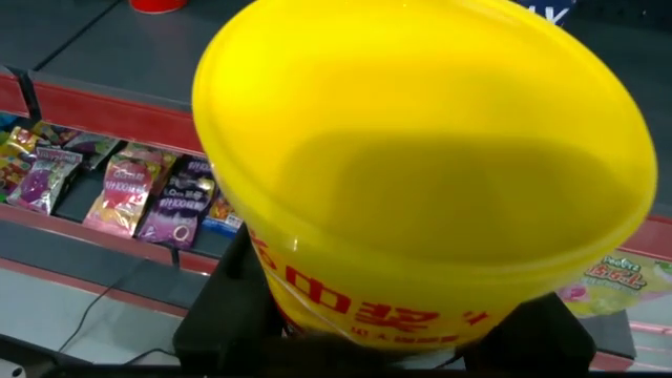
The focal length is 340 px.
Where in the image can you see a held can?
(420,177)

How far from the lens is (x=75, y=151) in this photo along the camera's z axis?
78.9cm

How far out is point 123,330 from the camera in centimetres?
107.4

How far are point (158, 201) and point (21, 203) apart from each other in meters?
0.28

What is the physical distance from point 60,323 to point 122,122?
1085 mm

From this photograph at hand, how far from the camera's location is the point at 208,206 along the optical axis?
0.72m

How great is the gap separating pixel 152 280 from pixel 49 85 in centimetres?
83.7

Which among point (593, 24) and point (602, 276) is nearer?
point (593, 24)

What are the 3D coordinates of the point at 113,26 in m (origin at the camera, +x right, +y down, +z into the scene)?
(-0.247, -0.187, 0.386)

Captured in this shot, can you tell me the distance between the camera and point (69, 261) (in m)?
1.04

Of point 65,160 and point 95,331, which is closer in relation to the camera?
point 65,160

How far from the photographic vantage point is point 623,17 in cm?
44.0

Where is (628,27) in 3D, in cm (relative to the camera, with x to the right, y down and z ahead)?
(37.8, -21.3, 44.2)

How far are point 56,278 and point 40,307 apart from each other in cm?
12.5

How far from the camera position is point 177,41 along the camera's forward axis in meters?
0.37

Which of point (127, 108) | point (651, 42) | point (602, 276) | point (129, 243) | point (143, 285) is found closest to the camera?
point (127, 108)

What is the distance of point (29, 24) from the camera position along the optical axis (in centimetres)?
38.4

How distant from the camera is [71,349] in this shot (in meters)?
1.05
